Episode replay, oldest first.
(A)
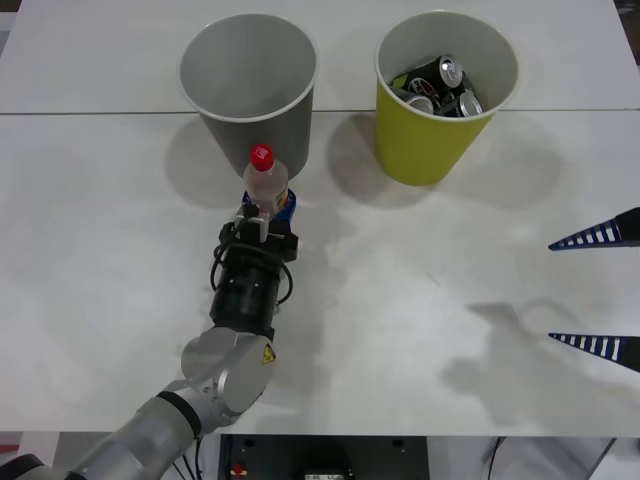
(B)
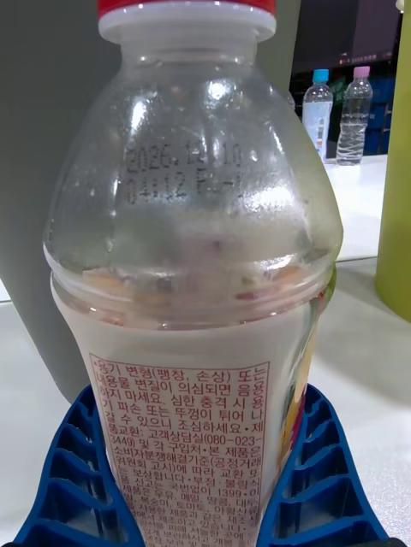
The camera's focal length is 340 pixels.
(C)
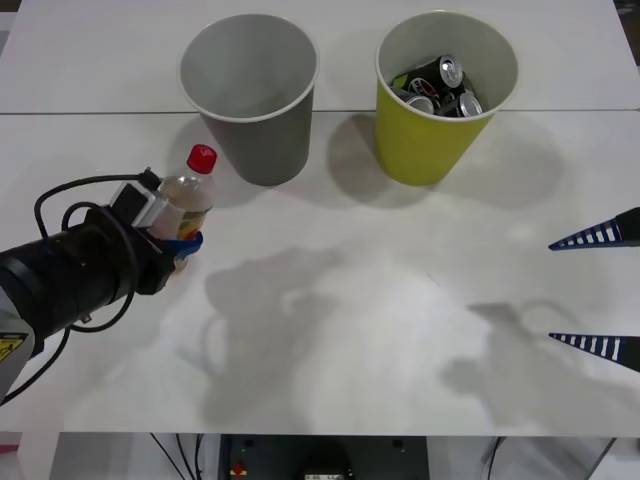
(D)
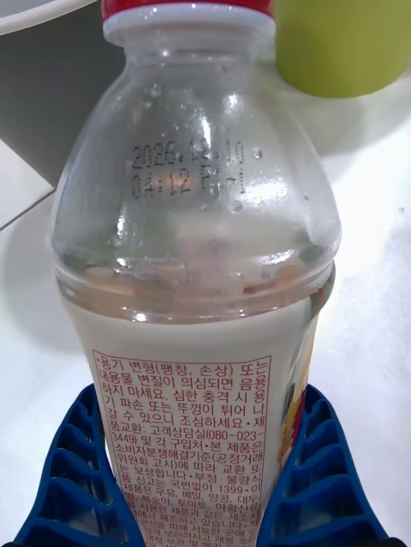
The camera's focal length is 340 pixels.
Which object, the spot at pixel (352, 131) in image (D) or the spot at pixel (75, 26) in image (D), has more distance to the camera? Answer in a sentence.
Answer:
The spot at pixel (352, 131) in image (D) is deeper.
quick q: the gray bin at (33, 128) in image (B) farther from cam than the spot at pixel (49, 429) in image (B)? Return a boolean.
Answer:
false
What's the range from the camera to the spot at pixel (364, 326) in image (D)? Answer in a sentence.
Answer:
It's about 27.8 cm away.
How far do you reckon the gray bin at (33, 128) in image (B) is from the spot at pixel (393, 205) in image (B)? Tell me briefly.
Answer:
Estimated: 25.9 cm.
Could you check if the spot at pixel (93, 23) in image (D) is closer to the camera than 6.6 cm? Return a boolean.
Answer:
false
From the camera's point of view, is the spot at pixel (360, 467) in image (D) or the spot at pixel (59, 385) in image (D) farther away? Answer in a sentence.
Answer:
The spot at pixel (59, 385) in image (D) lies farther out.
